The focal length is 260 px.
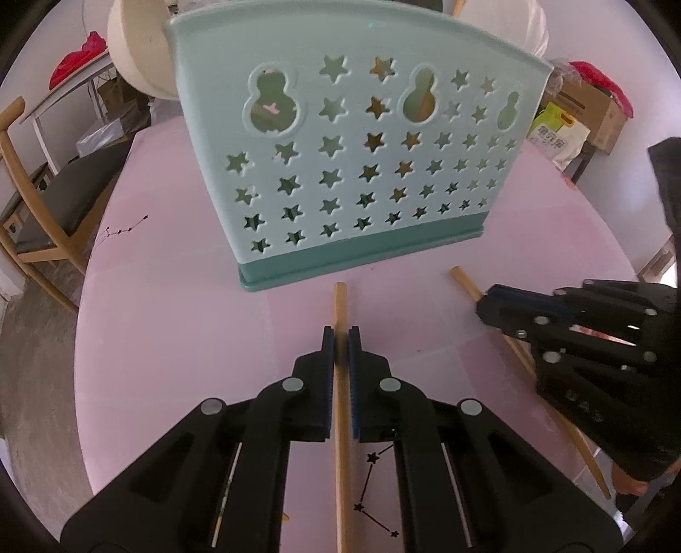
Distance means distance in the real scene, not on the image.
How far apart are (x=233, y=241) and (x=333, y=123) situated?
0.071 metres

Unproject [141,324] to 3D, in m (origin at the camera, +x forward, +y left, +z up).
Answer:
(0.129, 0.129, -0.034)

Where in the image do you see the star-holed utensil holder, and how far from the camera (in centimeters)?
[361, 170], 10.9 centimeters

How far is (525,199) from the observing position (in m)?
0.224

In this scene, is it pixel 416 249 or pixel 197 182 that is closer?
pixel 416 249

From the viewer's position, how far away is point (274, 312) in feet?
0.467

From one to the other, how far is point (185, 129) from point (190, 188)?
179 mm

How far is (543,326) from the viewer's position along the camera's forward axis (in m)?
0.093

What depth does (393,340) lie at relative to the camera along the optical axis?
0.444 ft

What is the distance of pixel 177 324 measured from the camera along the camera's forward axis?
13.3 centimetres

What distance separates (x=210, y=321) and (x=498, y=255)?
0.203 metres

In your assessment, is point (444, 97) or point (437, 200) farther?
point (437, 200)

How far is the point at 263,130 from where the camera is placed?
0.260 ft

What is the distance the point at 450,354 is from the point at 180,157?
32.7 cm

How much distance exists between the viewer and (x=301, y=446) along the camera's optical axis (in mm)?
102

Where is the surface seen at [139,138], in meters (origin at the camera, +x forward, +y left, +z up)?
(0.300, 0.342, 0.224)

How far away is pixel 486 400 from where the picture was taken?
0.115 metres
